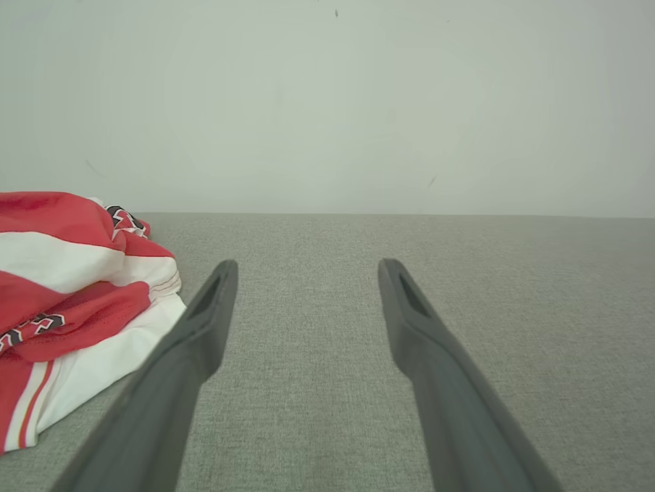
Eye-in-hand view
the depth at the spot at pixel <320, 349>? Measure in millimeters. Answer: around 249mm
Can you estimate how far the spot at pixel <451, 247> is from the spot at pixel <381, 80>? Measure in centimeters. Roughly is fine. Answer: around 32cm
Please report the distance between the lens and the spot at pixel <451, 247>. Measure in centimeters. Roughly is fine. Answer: around 39cm
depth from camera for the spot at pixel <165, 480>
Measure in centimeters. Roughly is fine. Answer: around 6cm
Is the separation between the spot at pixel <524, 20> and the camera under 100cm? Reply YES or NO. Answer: YES
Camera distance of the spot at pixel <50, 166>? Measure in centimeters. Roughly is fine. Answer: around 57cm
